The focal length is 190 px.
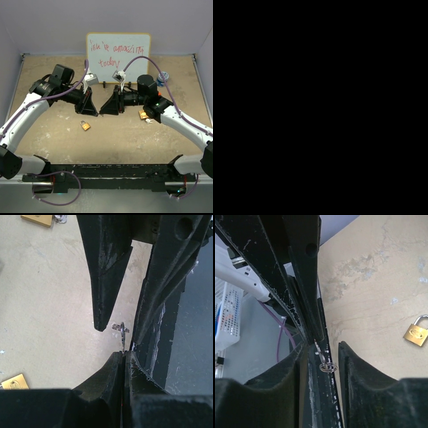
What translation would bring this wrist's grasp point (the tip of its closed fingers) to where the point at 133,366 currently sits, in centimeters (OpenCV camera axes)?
(0.1, -0.1, -4.2)

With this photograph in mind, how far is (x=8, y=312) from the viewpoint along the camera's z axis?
34.7 centimetres

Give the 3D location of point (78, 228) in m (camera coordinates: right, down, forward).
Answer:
(-0.059, -0.198, 0.418)

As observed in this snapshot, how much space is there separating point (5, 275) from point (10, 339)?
10.9 cm

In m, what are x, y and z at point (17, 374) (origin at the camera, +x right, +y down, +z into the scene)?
(-0.145, 0.088, 0.339)

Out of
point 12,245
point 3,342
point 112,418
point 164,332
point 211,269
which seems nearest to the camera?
point 112,418

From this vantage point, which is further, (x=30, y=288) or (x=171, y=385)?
(x=171, y=385)

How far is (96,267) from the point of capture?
0.374 feet

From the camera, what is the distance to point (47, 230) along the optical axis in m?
0.392

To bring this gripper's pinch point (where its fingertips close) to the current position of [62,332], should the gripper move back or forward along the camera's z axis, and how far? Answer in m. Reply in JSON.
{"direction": "forward", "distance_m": 0.230}

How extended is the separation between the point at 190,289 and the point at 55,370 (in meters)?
0.415

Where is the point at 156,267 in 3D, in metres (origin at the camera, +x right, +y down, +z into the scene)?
(0.026, -0.029, 0.098)

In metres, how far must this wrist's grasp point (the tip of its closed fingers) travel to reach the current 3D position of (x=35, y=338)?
0.251

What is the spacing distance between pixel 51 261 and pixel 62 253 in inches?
1.12

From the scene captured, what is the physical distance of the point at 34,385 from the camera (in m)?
0.346

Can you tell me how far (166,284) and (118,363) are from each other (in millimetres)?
57

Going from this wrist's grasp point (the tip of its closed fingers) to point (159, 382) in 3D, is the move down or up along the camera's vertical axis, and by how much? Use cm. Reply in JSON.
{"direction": "down", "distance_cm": 12.0}

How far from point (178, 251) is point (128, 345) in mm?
352

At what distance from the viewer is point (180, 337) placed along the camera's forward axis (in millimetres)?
489

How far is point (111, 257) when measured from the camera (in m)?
0.117

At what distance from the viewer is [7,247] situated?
360 millimetres

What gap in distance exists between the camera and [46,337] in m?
0.365

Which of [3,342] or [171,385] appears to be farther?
[171,385]

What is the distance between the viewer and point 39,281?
1.225ft

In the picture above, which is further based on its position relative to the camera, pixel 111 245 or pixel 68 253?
pixel 68 253

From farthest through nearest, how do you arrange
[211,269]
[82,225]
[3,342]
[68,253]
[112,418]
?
[211,269] → [68,253] → [3,342] → [82,225] → [112,418]

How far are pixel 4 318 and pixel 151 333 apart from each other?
0.299 metres
